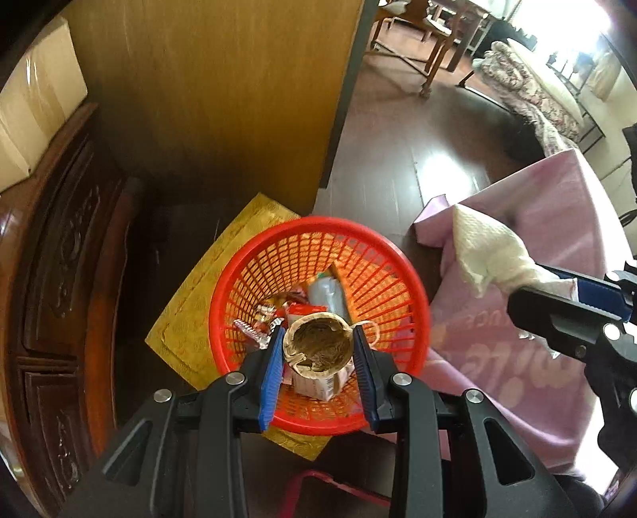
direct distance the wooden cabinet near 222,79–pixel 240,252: 11.3 in
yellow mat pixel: 192,307
